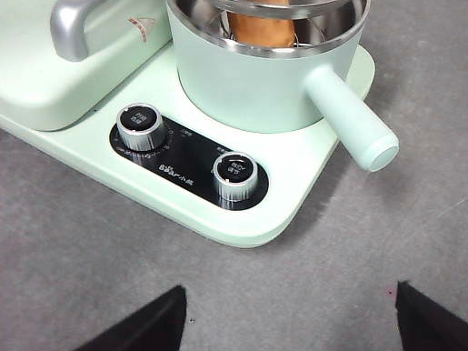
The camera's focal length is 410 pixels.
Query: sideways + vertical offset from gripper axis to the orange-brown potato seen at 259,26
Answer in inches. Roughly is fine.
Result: Left by 1 in and up by 3 in
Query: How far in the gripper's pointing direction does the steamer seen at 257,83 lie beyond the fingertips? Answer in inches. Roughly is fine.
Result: 8 in
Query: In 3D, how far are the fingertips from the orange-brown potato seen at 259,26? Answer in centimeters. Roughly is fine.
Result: 25 cm
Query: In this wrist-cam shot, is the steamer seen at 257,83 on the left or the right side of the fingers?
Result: Left
